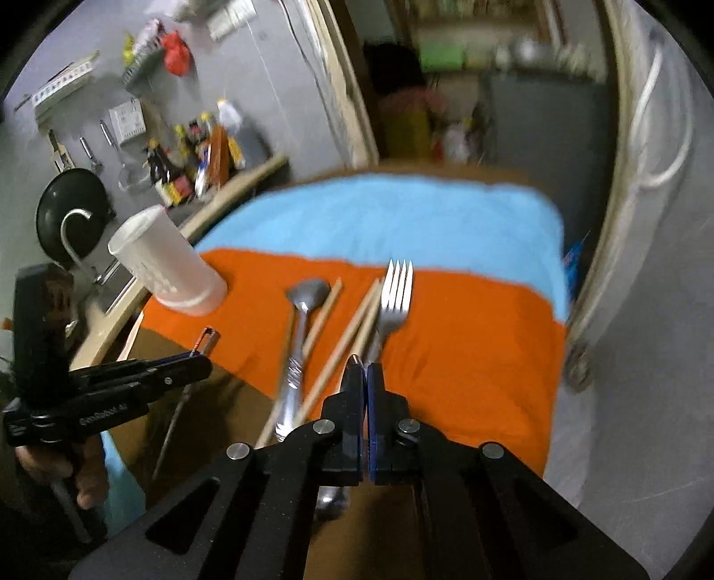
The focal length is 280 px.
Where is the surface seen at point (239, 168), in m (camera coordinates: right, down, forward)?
(-0.358, -0.398, 0.700)

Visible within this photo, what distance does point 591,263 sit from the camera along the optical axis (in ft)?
2.104

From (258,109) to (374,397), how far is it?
854mm

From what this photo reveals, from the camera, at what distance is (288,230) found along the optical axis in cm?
34.0

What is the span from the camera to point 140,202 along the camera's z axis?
74.5cm

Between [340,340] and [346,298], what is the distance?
0.046 m

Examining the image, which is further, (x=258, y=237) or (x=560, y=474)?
(x=560, y=474)

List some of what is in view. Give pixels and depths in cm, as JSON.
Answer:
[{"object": "cloth", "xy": [469, 321], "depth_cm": 19.5}, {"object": "fork", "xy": [395, 290], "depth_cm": 23.2}]

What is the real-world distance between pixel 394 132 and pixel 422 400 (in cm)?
154.3

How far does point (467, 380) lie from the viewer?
0.165m

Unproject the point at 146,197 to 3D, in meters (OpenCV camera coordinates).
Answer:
(-0.815, -0.396, 0.763)

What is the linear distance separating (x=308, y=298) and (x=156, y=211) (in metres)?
0.186

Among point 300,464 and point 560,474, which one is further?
point 560,474

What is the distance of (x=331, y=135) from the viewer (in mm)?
639

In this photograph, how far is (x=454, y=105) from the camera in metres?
1.373

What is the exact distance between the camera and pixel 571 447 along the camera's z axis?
60.9 centimetres

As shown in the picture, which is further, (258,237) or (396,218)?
(258,237)

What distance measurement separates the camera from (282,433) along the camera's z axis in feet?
0.535
